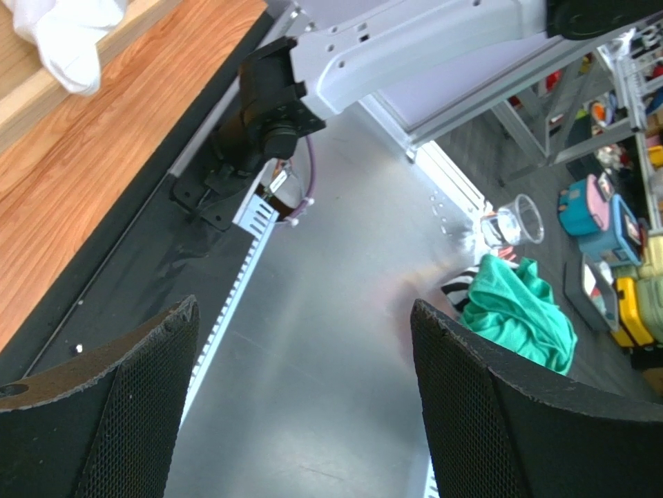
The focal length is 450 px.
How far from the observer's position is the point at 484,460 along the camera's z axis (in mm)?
90

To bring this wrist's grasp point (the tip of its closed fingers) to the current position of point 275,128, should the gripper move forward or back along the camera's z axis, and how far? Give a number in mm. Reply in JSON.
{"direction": "forward", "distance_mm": 255}

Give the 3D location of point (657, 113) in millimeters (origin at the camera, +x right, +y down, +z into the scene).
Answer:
(3128, -1307, 4471)

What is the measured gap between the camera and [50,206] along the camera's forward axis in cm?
36.7

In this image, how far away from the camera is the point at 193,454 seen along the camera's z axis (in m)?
0.384

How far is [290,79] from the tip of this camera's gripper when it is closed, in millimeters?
295

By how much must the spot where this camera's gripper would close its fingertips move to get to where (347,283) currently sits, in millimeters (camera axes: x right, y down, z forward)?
(29, 23, 429)

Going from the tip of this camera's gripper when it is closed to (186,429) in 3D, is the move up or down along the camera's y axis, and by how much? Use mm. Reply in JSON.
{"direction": "down", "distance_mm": 140}

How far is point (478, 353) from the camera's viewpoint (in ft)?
0.330

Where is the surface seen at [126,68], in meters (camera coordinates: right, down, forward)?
(-0.214, -0.188, 0.454)

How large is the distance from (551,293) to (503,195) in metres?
2.416

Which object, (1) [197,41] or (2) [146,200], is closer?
(2) [146,200]

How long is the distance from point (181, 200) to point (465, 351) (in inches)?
15.45

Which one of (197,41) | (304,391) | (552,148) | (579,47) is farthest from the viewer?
(552,148)

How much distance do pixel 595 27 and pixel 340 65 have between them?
0.610ft

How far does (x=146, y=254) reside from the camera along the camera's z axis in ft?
1.346

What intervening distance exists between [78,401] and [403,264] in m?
0.618

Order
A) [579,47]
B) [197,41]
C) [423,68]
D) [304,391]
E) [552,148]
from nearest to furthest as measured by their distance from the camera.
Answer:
[423,68]
[304,391]
[197,41]
[579,47]
[552,148]

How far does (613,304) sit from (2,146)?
391.1cm

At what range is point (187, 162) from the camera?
1.531ft

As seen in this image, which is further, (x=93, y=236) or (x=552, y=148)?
(x=552, y=148)

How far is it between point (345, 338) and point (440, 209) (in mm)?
342

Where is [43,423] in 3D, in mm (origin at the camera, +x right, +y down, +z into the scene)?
(-40, 24, 60)

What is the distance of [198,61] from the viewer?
20.66 inches

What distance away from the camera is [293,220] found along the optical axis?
21.34 inches

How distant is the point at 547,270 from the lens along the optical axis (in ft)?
10.133

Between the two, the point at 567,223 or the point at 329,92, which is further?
the point at 567,223
